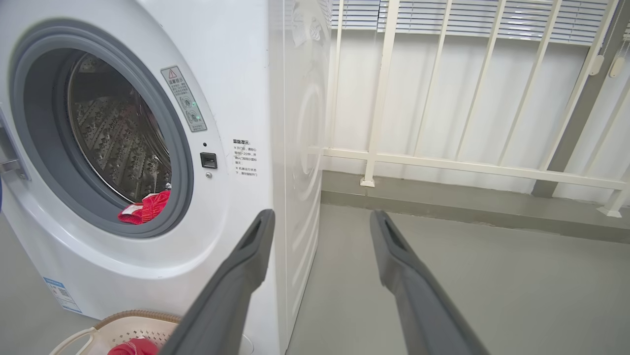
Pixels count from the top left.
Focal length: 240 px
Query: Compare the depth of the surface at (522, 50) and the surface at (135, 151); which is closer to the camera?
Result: the surface at (135, 151)
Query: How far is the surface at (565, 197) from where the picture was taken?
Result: 122.3 cm
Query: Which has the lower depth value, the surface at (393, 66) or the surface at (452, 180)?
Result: the surface at (393, 66)
